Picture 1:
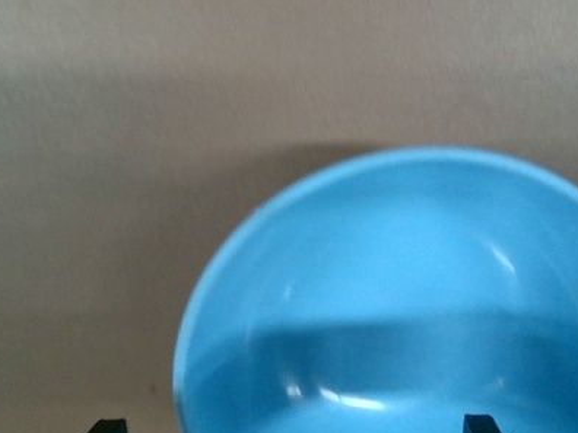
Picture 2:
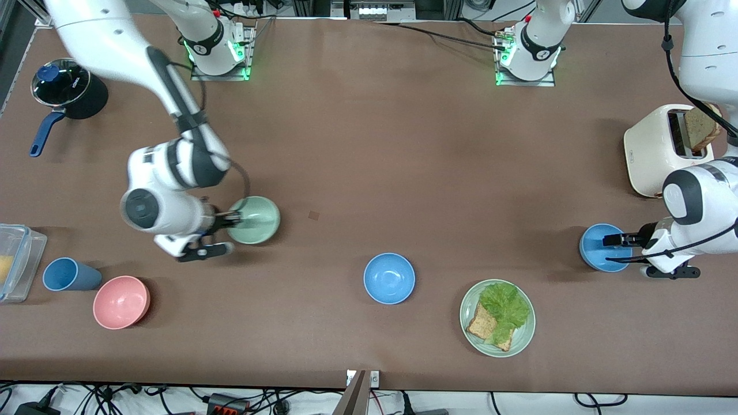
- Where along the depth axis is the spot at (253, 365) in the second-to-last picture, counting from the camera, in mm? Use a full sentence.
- Relative to the camera, the spot at (253, 365) in the second-to-last picture sits at a depth of 194mm.
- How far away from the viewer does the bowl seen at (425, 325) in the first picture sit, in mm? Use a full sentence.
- The bowl seen at (425, 325) in the first picture has a depth from the camera of 196mm.
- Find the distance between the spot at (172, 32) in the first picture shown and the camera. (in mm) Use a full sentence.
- Relative to the camera, the spot at (172, 32) in the first picture shown sits at a depth of 184mm.
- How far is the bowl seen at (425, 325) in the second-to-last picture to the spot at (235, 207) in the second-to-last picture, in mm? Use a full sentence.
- The 3D distance between the bowl seen at (425, 325) in the second-to-last picture and the spot at (235, 207) in the second-to-last picture comes to 78mm.
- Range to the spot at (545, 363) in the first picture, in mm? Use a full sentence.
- The distance from the camera to the spot at (545, 363) in the first picture comes out to 184mm.
